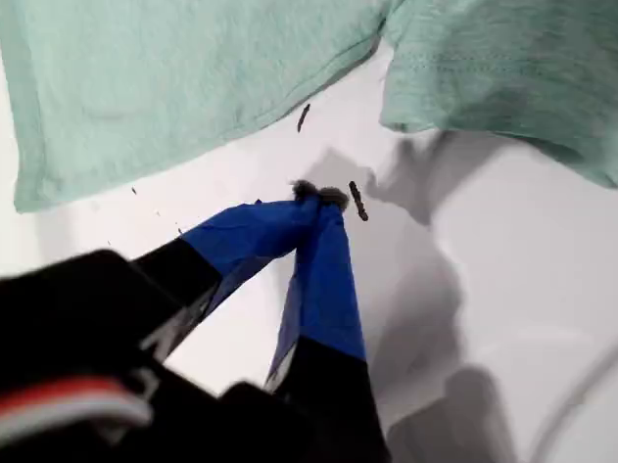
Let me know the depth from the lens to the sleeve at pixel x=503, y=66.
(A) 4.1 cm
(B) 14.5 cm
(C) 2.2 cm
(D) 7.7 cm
B

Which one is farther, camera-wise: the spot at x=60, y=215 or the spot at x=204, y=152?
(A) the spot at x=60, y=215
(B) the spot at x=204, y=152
A

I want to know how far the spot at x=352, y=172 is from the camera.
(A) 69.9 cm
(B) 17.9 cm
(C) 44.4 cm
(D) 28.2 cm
B

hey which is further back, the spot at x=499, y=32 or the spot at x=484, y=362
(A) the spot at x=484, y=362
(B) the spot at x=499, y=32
A

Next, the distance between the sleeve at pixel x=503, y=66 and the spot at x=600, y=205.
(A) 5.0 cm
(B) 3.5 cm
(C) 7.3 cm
A

